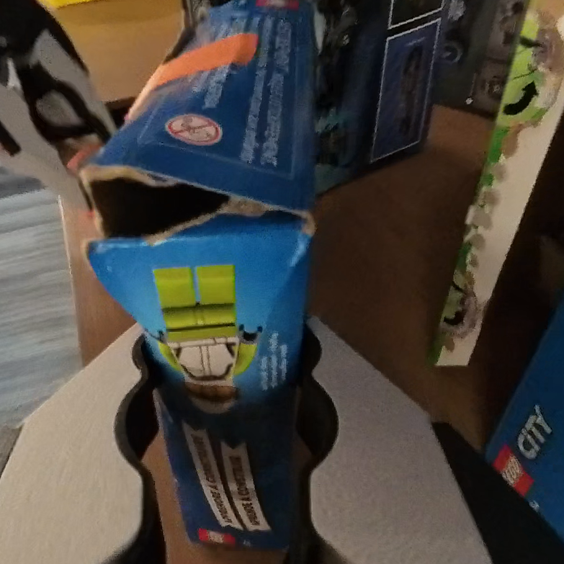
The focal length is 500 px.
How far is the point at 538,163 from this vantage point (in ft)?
0.630

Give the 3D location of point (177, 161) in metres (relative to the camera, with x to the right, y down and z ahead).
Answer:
(-0.019, -0.020, 0.091)

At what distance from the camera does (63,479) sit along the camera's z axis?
0.244ft

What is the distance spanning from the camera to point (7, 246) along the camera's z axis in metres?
2.486

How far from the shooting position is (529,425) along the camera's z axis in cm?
19.4

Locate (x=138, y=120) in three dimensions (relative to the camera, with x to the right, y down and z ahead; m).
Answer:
(-0.030, -0.032, 0.106)

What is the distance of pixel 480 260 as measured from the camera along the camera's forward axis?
227mm

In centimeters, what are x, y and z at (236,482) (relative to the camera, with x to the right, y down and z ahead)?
(-1.4, 6.2, 14.3)

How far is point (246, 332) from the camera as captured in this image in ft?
0.334

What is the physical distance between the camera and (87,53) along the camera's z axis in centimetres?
74.0

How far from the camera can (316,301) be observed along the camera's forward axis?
0.319 m

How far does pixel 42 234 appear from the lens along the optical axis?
8.430 feet
